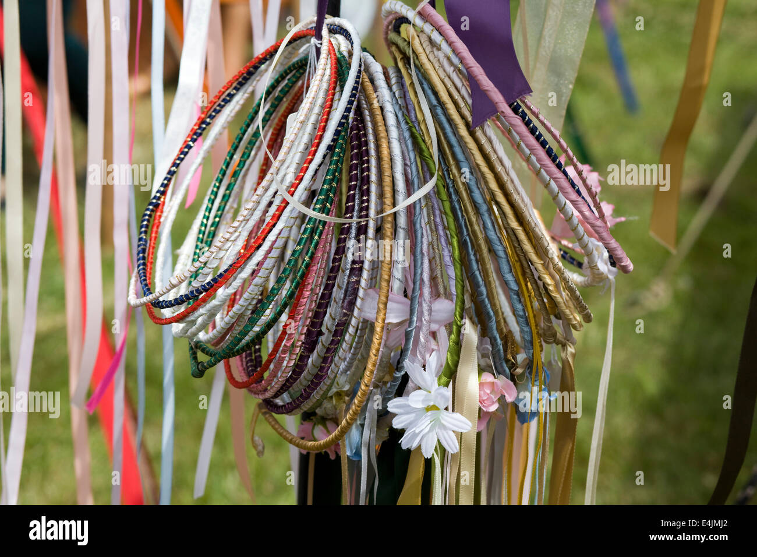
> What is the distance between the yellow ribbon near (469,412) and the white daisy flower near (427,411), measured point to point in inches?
0.9
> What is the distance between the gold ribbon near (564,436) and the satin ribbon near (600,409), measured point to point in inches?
1.1
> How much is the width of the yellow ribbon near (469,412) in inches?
0.5
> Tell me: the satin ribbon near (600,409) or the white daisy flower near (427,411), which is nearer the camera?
white daisy flower
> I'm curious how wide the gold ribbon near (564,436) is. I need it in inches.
0.4
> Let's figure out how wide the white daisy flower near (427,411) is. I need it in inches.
1.7
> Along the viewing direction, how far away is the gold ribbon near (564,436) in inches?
19.4
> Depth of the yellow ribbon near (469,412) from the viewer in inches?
17.5
